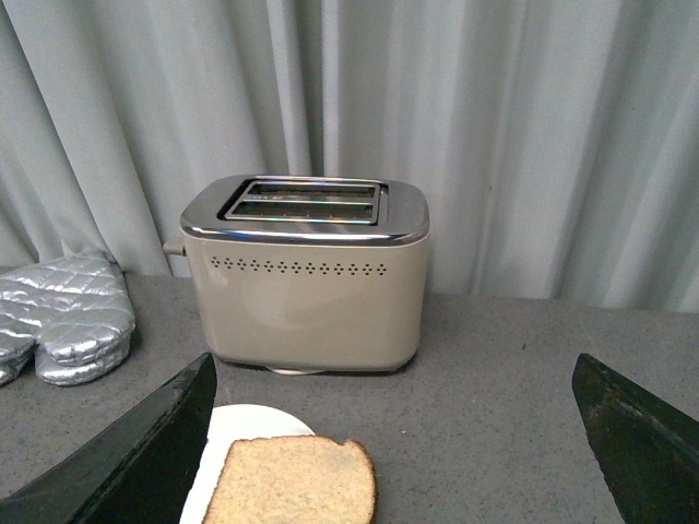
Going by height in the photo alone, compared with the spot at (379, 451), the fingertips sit higher.
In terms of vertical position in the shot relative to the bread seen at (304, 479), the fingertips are further up.
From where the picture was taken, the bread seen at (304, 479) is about 13.7 inches away.
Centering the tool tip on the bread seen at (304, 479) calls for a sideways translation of 1.8 inches to the left.
